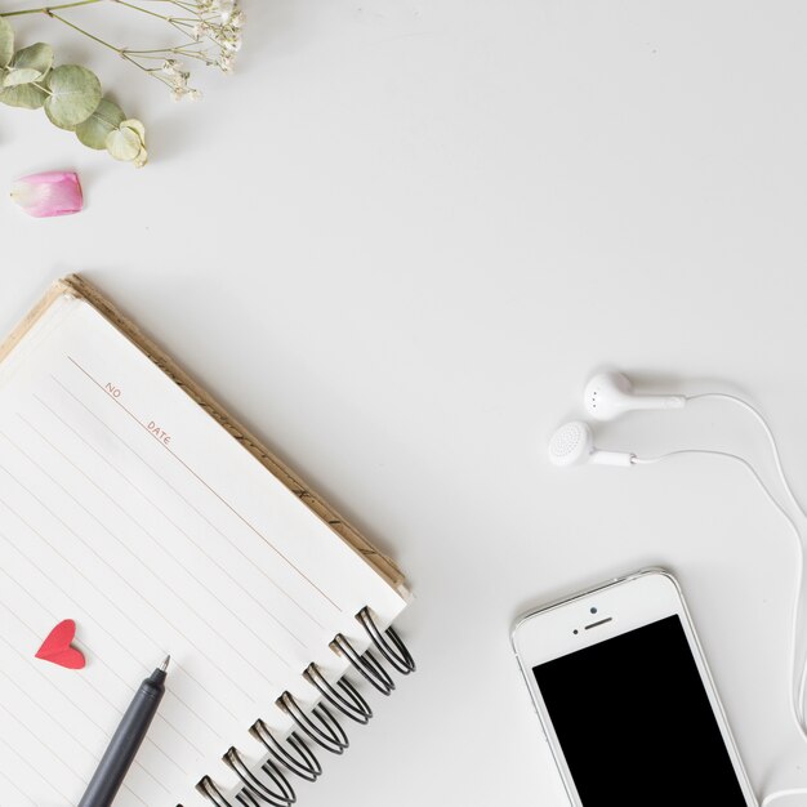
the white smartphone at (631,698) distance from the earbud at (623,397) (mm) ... 107
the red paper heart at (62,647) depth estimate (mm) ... 477
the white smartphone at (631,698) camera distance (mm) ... 496
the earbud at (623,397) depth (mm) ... 478
